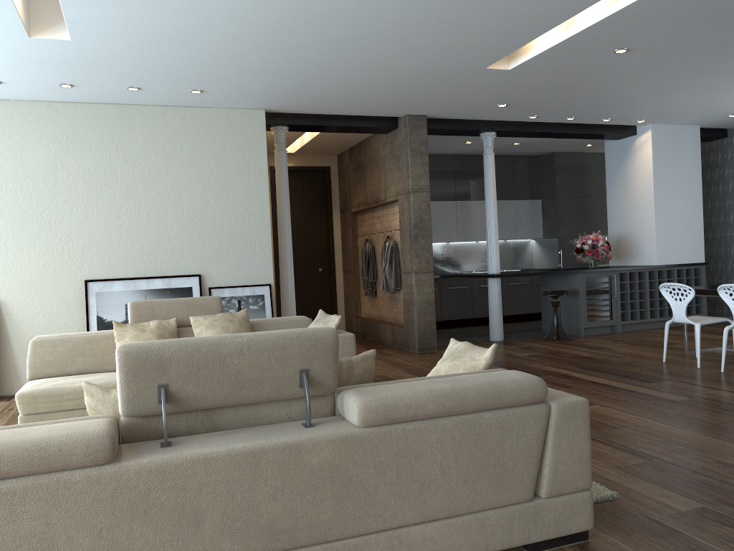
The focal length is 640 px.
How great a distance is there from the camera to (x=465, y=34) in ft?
17.0

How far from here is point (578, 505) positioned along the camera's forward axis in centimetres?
256

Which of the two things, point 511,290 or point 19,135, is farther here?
point 511,290

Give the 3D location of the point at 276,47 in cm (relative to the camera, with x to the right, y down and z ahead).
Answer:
(-75, -189, 528)

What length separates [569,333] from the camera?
359 inches

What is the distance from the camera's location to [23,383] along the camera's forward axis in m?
6.48

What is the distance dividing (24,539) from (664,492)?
9.01ft

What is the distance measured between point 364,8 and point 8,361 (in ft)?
16.2

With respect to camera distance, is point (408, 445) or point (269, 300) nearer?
point (408, 445)

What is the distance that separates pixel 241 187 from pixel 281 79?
1.49 m

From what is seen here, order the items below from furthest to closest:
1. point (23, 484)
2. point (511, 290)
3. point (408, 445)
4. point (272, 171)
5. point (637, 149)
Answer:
point (511, 290) → point (272, 171) → point (637, 149) → point (408, 445) → point (23, 484)

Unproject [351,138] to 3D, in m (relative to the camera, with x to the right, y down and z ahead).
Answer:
(-0.23, -2.00, 9.30)

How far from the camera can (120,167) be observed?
679 cm

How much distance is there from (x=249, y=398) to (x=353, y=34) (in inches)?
143

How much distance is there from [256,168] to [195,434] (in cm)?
532

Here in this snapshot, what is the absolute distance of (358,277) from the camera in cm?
1023

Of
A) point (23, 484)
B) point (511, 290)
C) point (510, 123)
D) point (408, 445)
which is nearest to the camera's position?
point (23, 484)

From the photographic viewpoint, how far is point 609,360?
6.86 metres

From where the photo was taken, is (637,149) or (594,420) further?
(637,149)

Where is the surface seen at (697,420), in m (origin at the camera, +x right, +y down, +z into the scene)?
(2.25, 0.99, 4.32)

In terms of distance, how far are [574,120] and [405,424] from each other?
751 centimetres

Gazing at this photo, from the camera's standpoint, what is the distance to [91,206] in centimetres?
669

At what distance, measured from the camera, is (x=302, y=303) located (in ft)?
34.7
